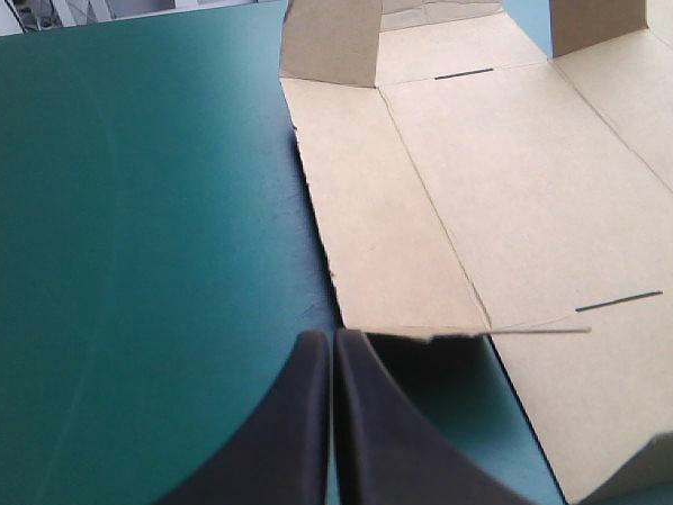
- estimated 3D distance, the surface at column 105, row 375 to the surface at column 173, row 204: 6 inches.
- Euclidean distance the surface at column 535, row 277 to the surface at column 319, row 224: 6 inches.
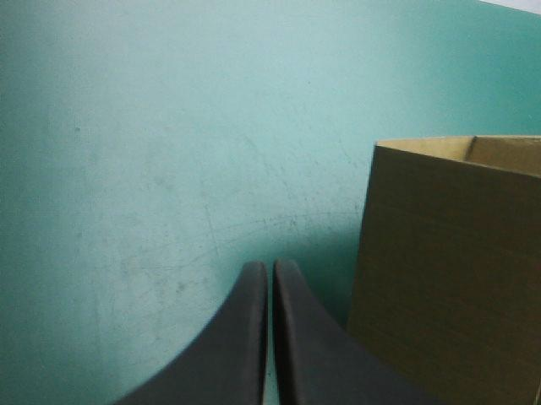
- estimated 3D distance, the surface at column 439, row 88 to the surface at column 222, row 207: 14 inches.
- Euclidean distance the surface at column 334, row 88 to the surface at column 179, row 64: 7 inches.
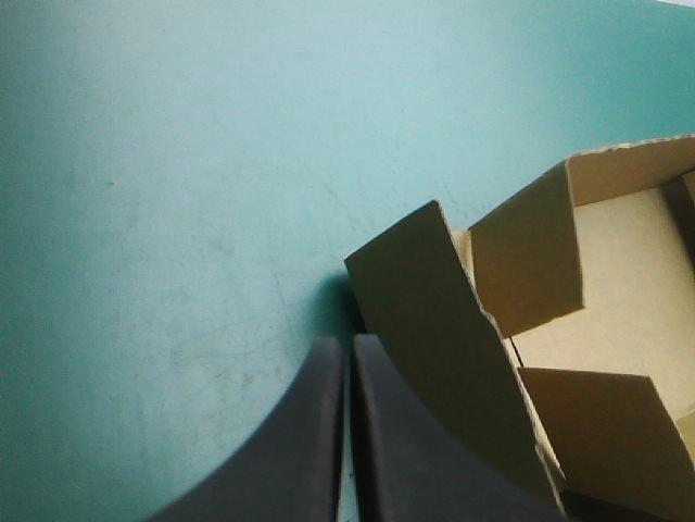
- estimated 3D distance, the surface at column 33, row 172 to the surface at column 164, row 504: 8 inches.
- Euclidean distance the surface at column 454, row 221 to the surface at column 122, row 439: 11 inches.
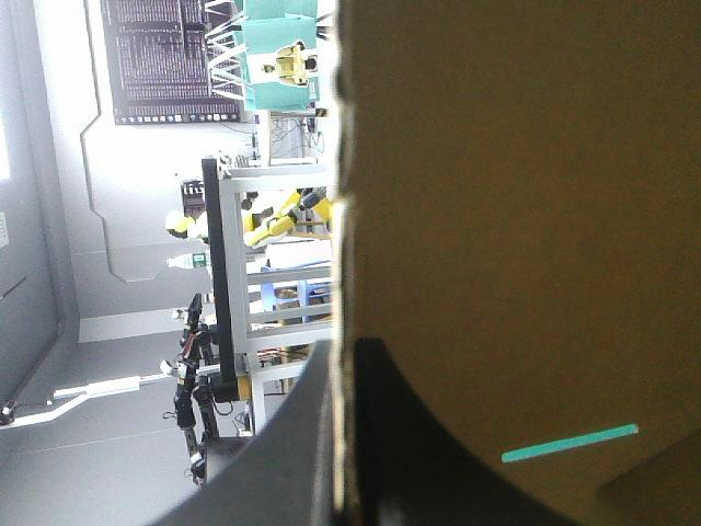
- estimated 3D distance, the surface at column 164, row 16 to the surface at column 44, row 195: 58 inches.
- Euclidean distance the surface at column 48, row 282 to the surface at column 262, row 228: 100 inches.
